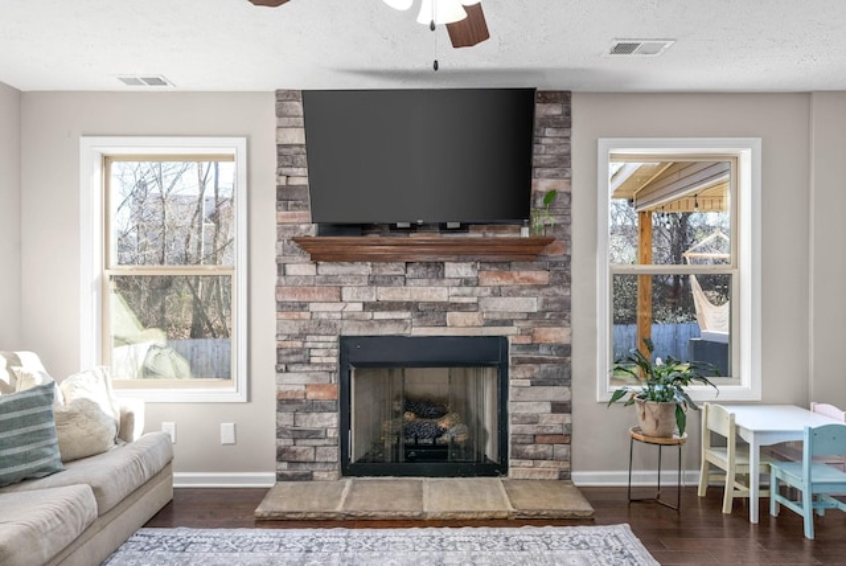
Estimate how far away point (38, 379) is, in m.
3.223
